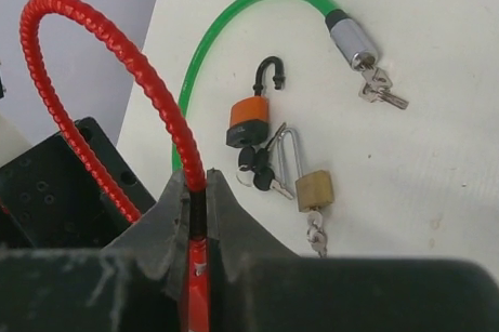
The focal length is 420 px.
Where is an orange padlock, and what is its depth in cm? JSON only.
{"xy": [249, 124], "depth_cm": 38.9}
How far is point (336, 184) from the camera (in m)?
0.321
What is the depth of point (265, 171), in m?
0.383
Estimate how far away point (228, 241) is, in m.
0.085
